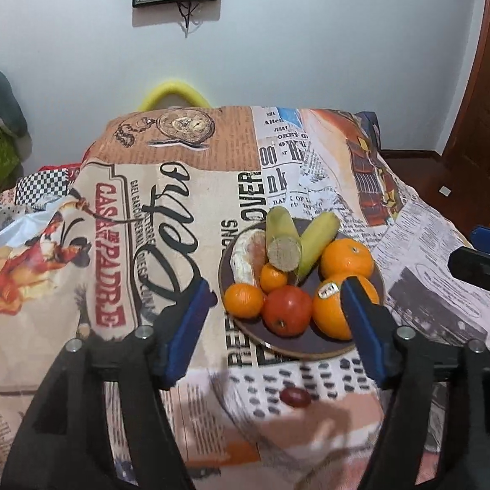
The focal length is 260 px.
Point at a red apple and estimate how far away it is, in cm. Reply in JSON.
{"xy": [288, 309], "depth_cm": 21.8}
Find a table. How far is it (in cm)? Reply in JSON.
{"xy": [175, 205], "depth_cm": 35.6}
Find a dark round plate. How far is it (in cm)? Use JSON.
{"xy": [313, 351], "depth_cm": 21.7}
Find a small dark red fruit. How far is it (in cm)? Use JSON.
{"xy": [295, 397], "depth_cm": 18.2}
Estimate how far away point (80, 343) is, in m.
0.058
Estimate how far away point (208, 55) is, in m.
1.033
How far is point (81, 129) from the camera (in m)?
1.013
